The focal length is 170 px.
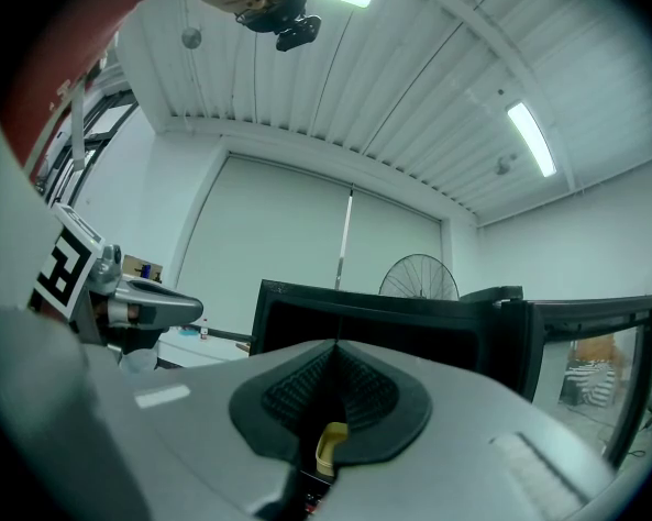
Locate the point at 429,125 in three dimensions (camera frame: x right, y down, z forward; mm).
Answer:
(1125, -1506, 1324)

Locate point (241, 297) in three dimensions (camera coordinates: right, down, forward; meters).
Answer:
(-0.918, 0.398, 1.679)

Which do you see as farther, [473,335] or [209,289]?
[209,289]

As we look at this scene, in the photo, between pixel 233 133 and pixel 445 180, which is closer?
pixel 233 133

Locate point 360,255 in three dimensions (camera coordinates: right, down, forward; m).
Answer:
(0.440, -0.064, 2.102)

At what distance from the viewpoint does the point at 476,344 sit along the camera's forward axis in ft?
0.455

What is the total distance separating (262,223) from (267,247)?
0.293 meters

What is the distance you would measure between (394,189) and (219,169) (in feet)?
7.842

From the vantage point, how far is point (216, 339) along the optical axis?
5.075 ft

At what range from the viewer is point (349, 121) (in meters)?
1.542

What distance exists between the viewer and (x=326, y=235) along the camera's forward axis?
202.1cm

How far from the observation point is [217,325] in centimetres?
156.9

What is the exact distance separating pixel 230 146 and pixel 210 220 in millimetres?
1009

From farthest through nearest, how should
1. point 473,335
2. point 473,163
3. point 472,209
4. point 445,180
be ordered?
point 472,209 > point 445,180 > point 473,163 > point 473,335

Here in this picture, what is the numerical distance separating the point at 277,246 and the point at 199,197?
3.582 feet

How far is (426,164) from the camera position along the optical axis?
188.1 centimetres

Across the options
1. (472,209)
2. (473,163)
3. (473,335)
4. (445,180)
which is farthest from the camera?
(472,209)

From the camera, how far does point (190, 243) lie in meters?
1.593

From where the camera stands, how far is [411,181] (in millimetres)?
2200

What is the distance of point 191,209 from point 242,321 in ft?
4.427

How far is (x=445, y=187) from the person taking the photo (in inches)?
86.37

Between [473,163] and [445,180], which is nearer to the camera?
[473,163]

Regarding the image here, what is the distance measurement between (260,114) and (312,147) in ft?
2.598
